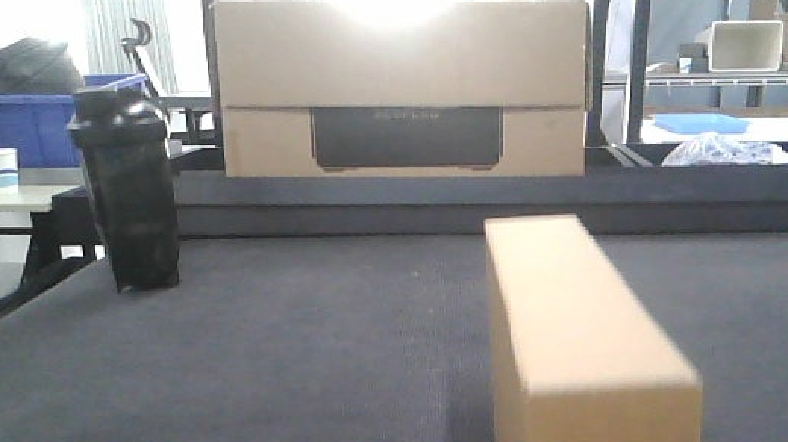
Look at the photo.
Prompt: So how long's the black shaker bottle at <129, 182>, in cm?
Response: close to 19.9 centimeters

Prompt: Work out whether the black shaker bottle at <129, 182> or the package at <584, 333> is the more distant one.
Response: The more distant is the black shaker bottle.

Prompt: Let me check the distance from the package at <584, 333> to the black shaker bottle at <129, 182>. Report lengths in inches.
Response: Straight line: 23.4 inches.

